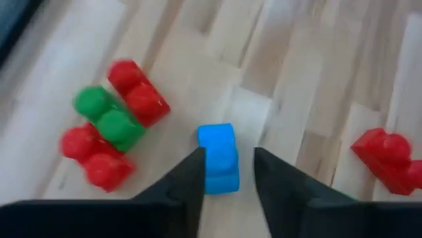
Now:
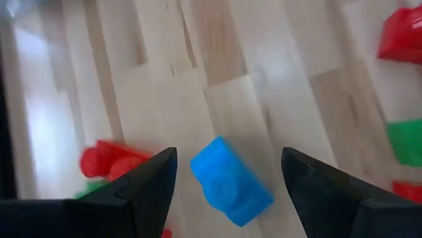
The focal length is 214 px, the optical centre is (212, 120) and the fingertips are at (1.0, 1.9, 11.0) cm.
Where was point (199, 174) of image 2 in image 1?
[204, 139]
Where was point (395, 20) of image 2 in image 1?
[373, 133]
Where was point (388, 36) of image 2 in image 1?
[364, 140]
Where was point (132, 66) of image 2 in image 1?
[194, 29]
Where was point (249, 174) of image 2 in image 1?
[237, 161]
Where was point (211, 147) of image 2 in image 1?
[221, 127]
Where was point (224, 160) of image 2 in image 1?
[226, 141]
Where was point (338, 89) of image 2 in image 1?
[318, 149]
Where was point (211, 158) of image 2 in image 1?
[218, 134]
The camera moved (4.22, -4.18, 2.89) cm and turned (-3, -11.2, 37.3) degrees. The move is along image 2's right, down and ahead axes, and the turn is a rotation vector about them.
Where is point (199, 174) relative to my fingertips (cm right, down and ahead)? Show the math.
In image 1: (204, 139)
Lens distortion: small
Corrected for the turn = (204, 139) rotated by (3, 11.2, -37.3) degrees = (253, 116)
Shift in y = 116 - 174 = -58 px
Pixels from centre = 116 - 120 = -4 px
Depth = (focal length * move down - pixels from centre * move ahead) / shift = (214 * (-4.18) - (-4) * 2.89) / (-58) = (-894.52 - (-11.56)) / (-58) = -882.96 / (-58) = 15.2 cm
Right of the camera = (x - centre x) * depth / focal length = (199 - 212) * 15.2 / 214 = -0.9 cm
Down from the camera = (y - centre y) * depth / focal length = (174 - 120) * 15.2 / 214 = 3.8 cm
From the fingertips = (right, down, depth) - fingertips = (-0.9, 3.8, 15.2) - (1.0, 1.9, 11.0) = (-1.9, 1.9, 4.2) cm
Is that point where the fingertips would close? no
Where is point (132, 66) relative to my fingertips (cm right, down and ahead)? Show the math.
In image 1: (194, 29)
Lens distortion: small
Corrected for the turn = (194, 29) rotated by (3, 11.2, -37.3) degrees = (178, 35)
Shift in x = 178 - 132 = 46 px
Pixels from centre = 178 - 212 = -34 px
Depth = (focal length * move right - pixels from centre * move ahead) / shift = (214 * 4.22 - (-34) * 2.89) / 46 = (903.08 - (-98.26)) / 46 = 1001.34 / 46 = 21.8 cm
Right of the camera = (x - centre x) * depth / focal length = (132 - 212) * 21.8 / 214 = -8.1 cm
Down from the camera = (y - centre y) * depth / focal length = (66 - 120) * 21.8 / 214 = -5.5 cm
From the fingertips = (right, down, depth) - fingertips = (-8.1, -5.5, 21.8) - (1.0, 1.9, 11.0) = (-9.1, -7.4, 10.8) cm
Is that point where the fingertips would close? no
